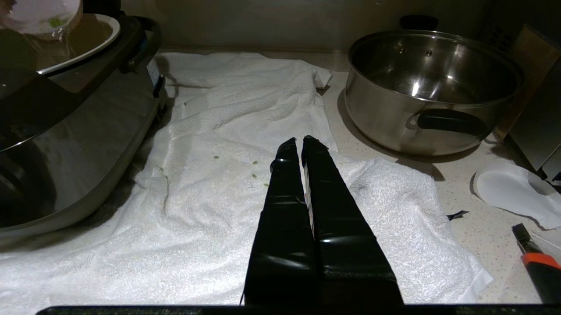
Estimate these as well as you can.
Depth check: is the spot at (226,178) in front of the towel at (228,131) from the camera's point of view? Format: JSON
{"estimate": true}
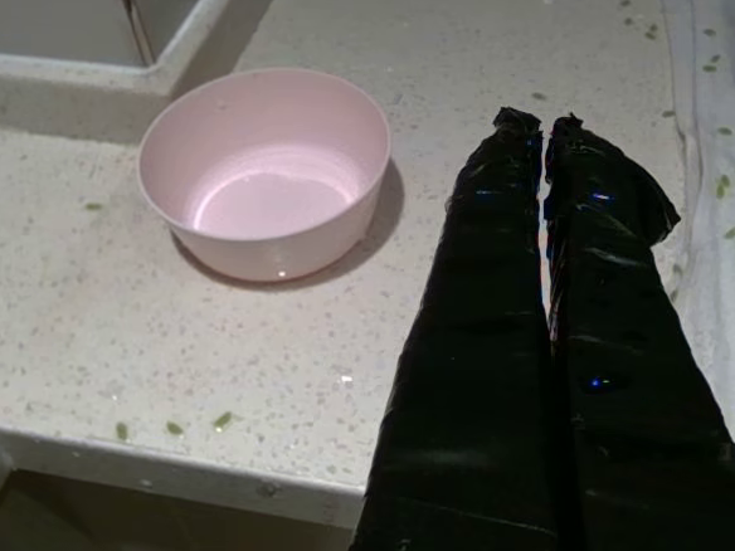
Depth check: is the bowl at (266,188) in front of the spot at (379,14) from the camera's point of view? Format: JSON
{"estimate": true}
